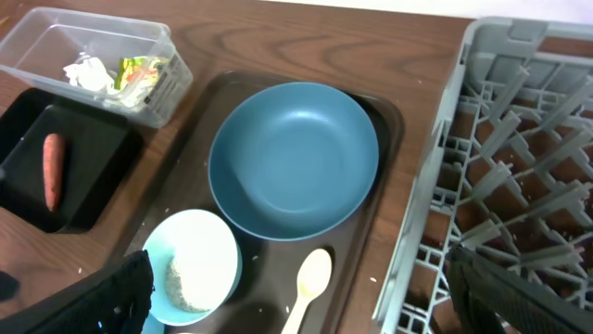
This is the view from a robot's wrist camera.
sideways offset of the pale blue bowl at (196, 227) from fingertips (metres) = 0.118 to the left
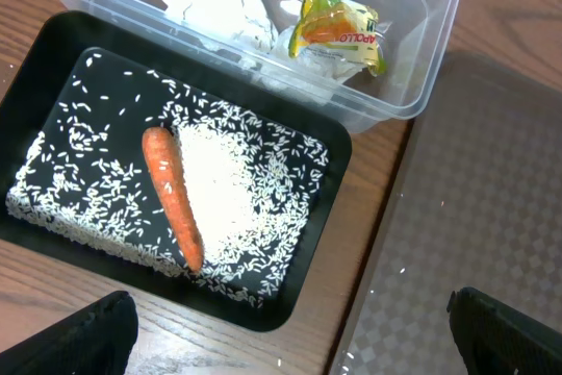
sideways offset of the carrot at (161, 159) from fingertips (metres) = 0.107 to the left
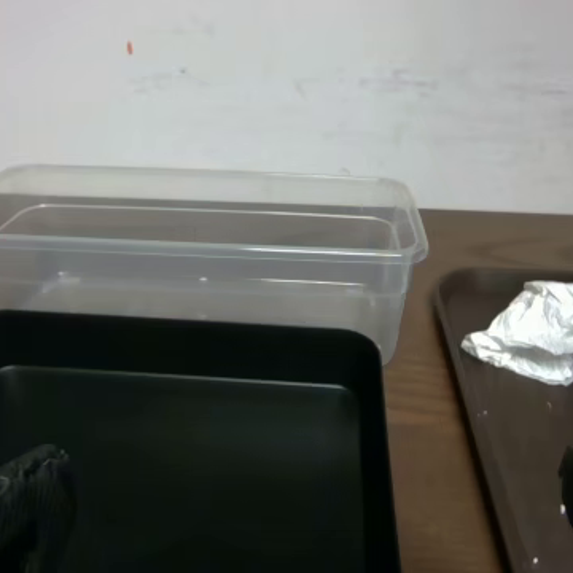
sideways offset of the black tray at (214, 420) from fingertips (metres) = 0.062 to the left
